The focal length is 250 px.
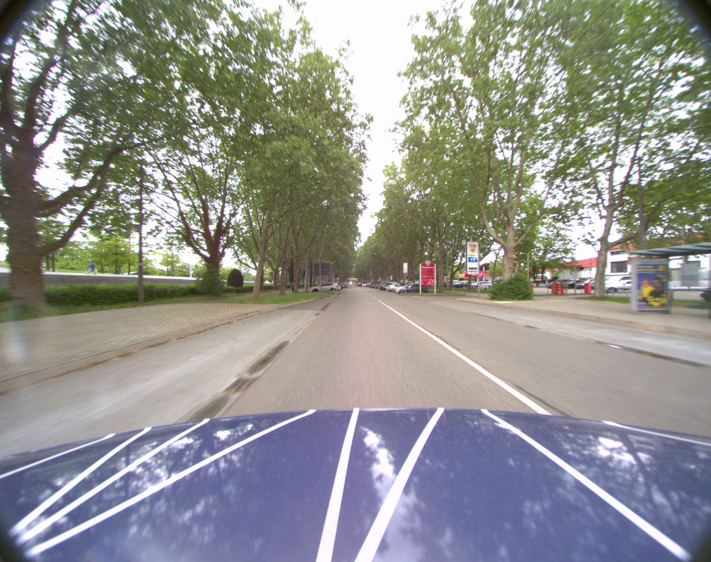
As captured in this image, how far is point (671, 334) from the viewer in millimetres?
7366

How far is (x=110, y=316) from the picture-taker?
10872 mm

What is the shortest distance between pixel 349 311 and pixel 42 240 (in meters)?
14.0

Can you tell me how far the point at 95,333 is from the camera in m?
7.35

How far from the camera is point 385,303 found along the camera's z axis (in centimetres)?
1852

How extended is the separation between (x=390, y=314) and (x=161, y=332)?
29.6ft

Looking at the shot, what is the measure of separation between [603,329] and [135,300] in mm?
24659

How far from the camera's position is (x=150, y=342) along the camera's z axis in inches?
252

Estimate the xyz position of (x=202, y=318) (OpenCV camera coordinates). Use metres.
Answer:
(-6.37, 1.44, 10.33)

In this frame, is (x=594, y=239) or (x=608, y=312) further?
(x=594, y=239)

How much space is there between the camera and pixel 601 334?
26.0ft

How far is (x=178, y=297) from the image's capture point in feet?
68.7

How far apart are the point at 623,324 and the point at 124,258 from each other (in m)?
52.5

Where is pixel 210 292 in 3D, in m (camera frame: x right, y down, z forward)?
(-13.88, 0.86, 23.61)

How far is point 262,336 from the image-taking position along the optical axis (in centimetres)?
800

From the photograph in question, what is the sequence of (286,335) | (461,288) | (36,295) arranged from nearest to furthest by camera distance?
1. (286,335)
2. (36,295)
3. (461,288)

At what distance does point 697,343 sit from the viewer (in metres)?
6.75

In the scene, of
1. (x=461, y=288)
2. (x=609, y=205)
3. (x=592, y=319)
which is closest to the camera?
(x=592, y=319)

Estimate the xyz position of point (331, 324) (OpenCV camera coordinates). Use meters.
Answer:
(-1.02, 1.65, 10.21)

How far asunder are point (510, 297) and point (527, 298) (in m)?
1.20

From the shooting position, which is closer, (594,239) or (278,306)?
(278,306)

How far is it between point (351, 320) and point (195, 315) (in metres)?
6.98
